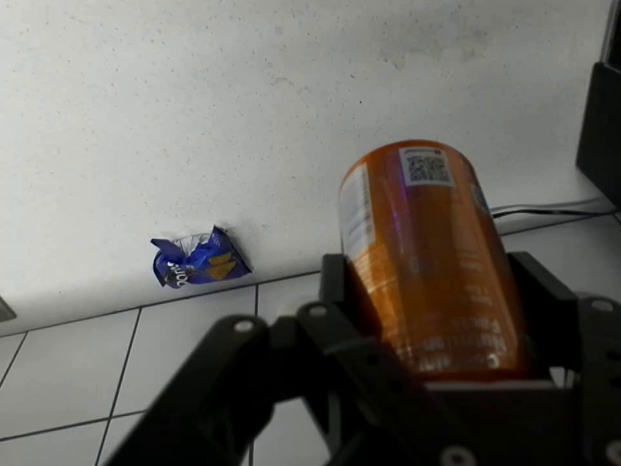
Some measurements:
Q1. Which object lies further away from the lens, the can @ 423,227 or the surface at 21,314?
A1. My answer is the surface at 21,314.

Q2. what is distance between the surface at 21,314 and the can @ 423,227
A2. About 0.854 m, straight-line.

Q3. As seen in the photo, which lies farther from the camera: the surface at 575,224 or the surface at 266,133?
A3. the surface at 575,224

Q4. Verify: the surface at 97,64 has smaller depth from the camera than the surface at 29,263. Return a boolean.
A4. true

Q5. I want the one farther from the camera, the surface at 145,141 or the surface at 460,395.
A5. It's the surface at 145,141.

